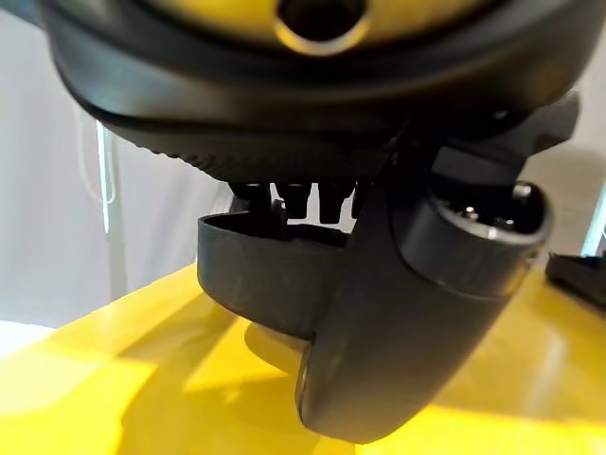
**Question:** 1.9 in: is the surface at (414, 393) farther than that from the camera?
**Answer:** Yes.

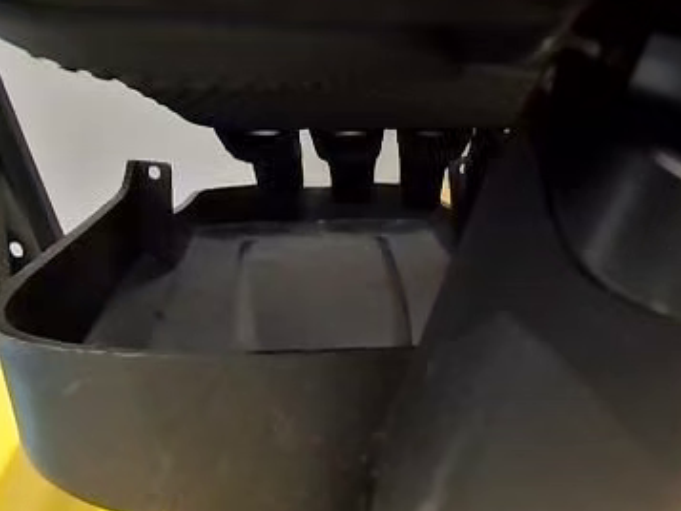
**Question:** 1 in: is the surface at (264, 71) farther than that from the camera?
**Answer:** Yes.

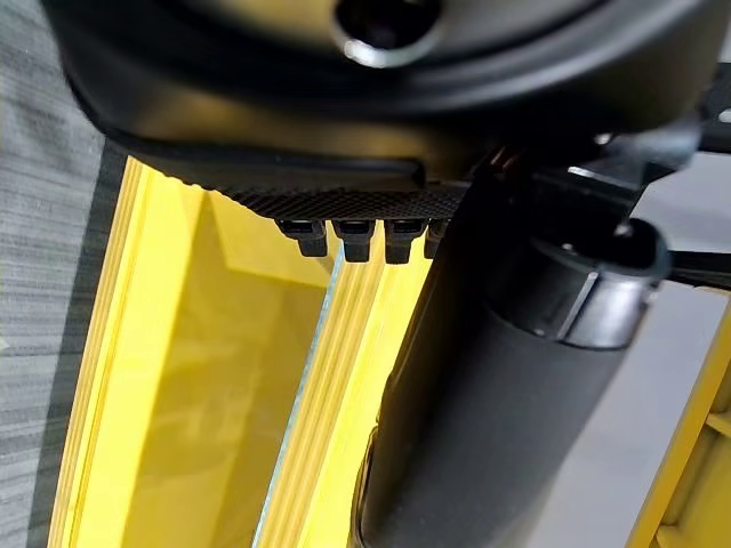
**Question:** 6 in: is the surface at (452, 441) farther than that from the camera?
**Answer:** No.

